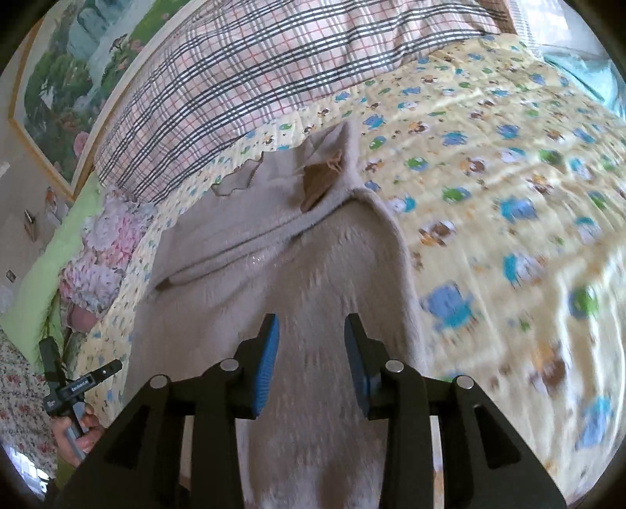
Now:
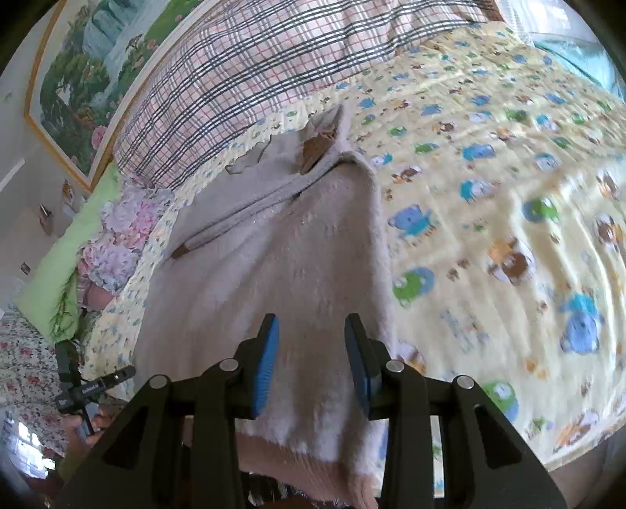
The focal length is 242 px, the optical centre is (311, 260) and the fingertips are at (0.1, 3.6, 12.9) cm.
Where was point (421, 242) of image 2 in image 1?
[461, 340]
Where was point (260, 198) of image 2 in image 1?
[254, 237]
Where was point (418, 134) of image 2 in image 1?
[443, 171]
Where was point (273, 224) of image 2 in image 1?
[270, 271]
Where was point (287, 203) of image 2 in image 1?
[286, 244]
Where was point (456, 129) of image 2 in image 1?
[487, 170]
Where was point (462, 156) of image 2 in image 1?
[501, 214]
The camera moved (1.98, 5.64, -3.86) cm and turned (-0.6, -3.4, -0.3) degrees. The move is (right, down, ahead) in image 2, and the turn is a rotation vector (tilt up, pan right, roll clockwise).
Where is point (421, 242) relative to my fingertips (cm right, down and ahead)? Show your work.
Same point in image 1: (461, 340)
Lens distortion: too large to triangulate
Depth by eye ~ 14.7 cm
Right of the camera ~ 7.2 cm
Down from the camera ~ -1.2 cm
From the fingertips = (right, down, depth) - fingertips = (7.2, -1.2, 14.7) - (0.1, 3.6, 12.9) = (7.1, -4.8, 1.8) cm
Would closing now pinch that exact spot? no
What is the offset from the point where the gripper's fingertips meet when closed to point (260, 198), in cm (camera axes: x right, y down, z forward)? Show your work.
Same point in image 1: (254, 237)
Lens distortion: too large to triangulate
Depth by eye ~ 33.2 cm
Right of the camera ~ -7.2 cm
Down from the camera ~ -8.9 cm
From the fingertips = (right, down, depth) - fingertips = (-7.2, -8.9, 33.2) - (0.1, 3.6, 12.9) = (-7.3, -12.5, 20.3) cm
Would closing now pinch that exact spot? no
